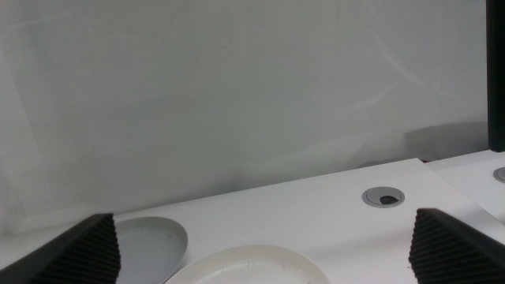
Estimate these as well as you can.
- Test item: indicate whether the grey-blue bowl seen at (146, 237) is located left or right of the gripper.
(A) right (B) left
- (B)
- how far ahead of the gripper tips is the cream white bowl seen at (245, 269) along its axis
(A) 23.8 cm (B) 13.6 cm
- (A)
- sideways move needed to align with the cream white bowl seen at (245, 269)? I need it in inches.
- Left: 0.5 in.
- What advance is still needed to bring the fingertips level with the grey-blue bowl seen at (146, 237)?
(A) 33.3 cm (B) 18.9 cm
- (A)
